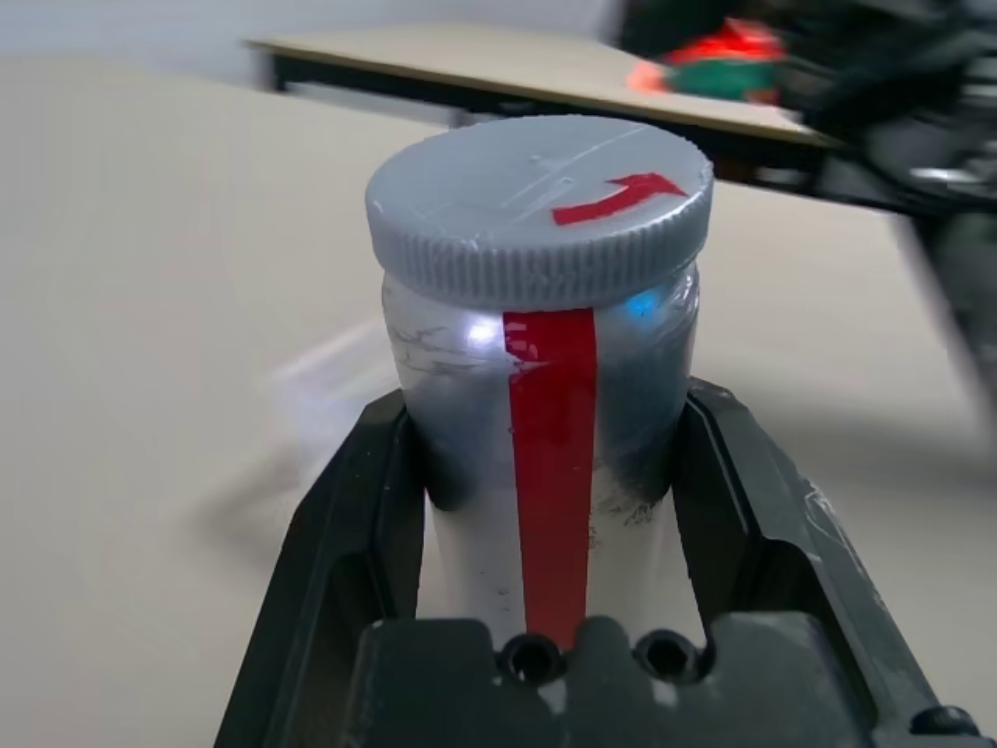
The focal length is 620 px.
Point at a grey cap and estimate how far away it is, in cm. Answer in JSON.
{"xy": [524, 214], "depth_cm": 7.7}
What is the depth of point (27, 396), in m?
0.250
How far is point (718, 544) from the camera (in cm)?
8.9
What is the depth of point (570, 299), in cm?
7.5
